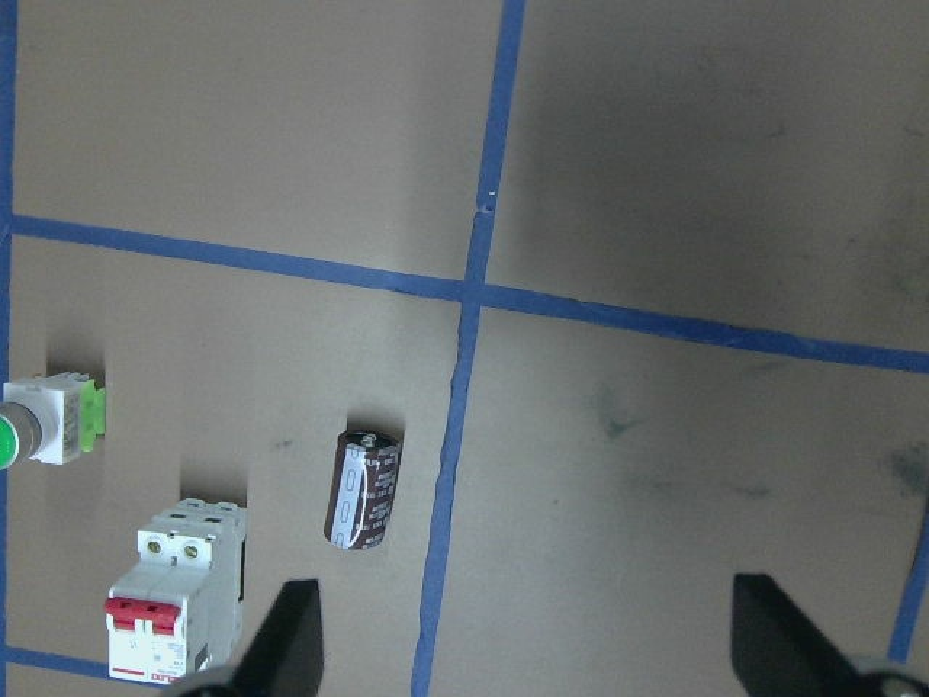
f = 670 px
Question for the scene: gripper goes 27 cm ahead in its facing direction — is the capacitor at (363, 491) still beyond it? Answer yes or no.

No

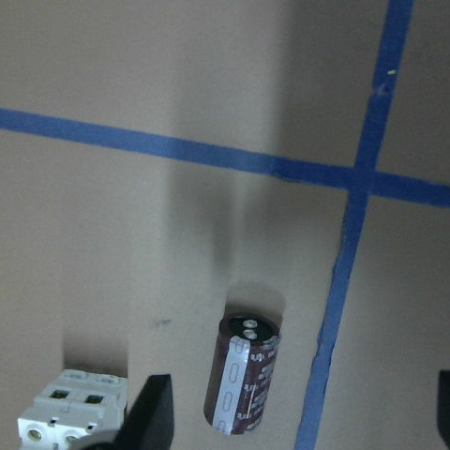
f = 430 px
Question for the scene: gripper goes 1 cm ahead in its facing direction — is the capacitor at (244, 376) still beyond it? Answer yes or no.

Yes

